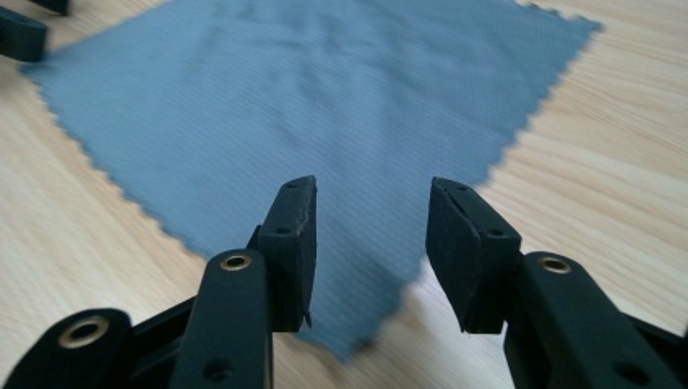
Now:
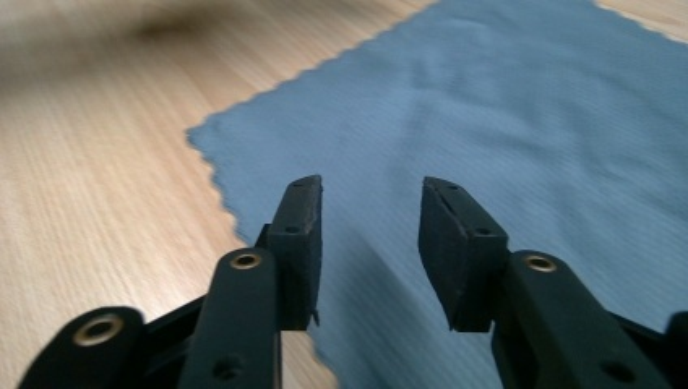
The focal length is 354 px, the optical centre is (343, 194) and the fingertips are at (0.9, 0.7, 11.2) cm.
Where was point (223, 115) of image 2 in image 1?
[60, 55]
